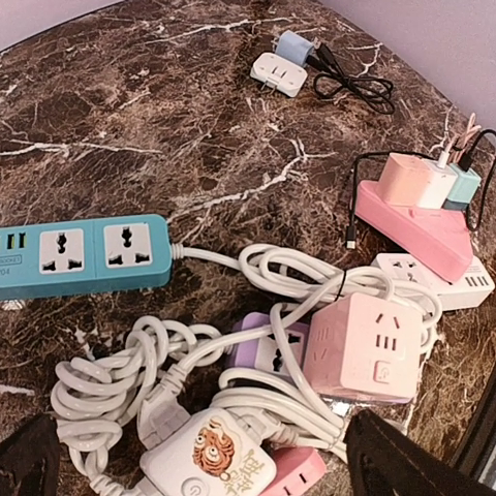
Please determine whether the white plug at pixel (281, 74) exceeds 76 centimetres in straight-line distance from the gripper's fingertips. No
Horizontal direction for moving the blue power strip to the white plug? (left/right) right
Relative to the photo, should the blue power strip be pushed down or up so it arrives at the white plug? up
